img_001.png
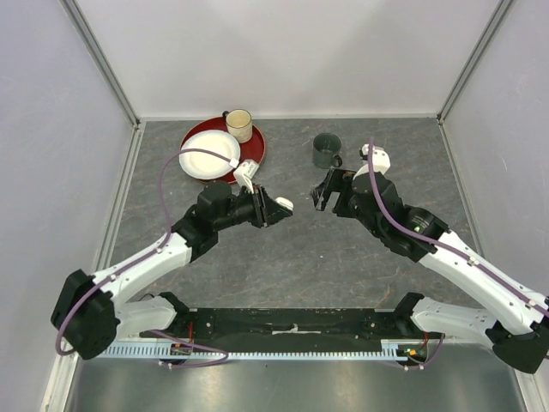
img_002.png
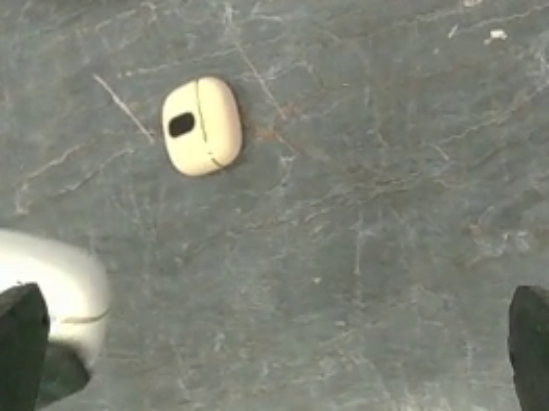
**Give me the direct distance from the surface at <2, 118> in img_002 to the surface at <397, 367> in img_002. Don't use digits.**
Thirteen inches

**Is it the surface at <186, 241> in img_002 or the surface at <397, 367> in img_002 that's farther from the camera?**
The surface at <186, 241> in img_002

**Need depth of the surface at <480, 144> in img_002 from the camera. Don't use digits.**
Sixteen inches

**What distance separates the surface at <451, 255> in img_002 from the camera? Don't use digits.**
Sixteen inches

